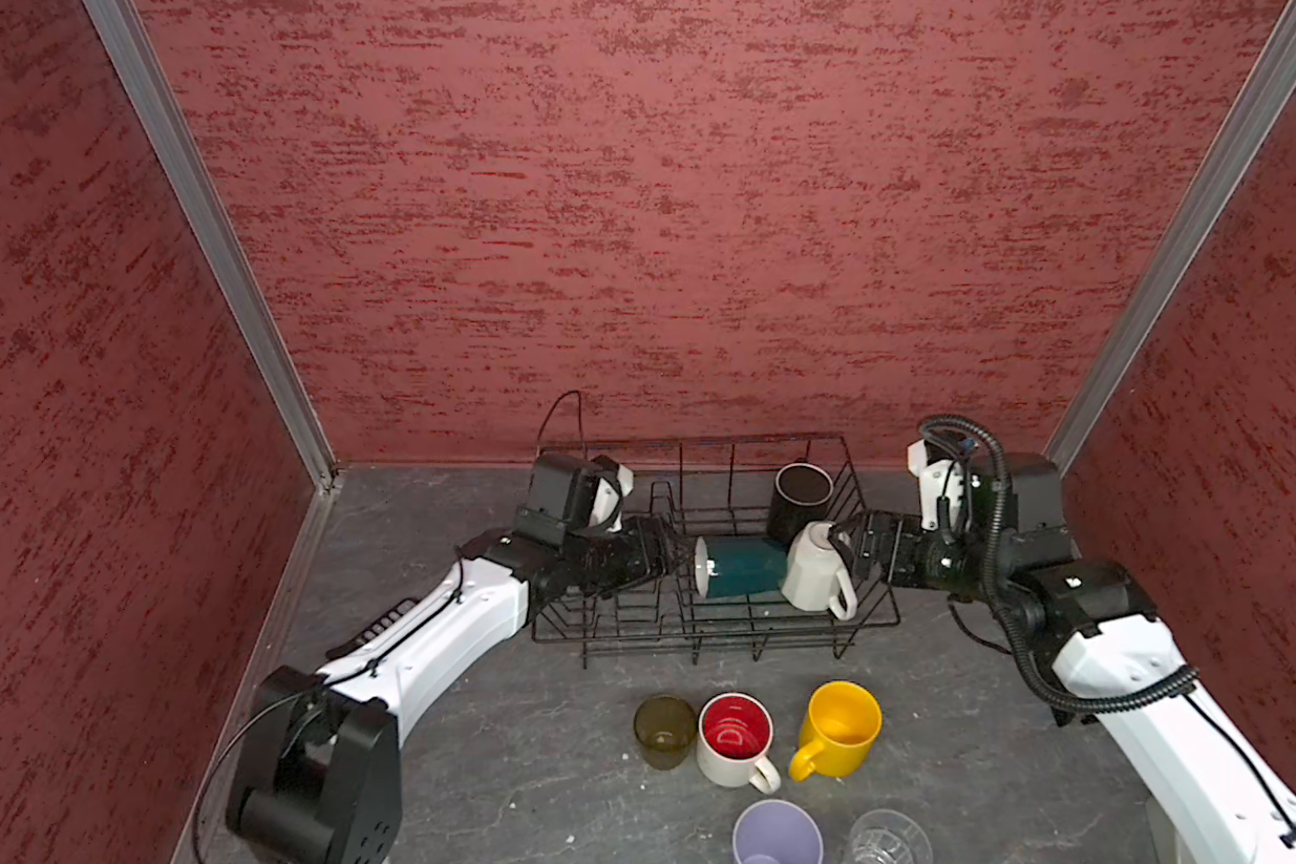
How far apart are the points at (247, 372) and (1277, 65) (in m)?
1.282
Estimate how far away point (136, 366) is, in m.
0.829
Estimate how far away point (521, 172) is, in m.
0.898
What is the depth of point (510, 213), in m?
0.937
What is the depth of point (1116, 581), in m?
0.545
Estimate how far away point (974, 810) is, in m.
0.892
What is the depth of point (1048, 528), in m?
0.583
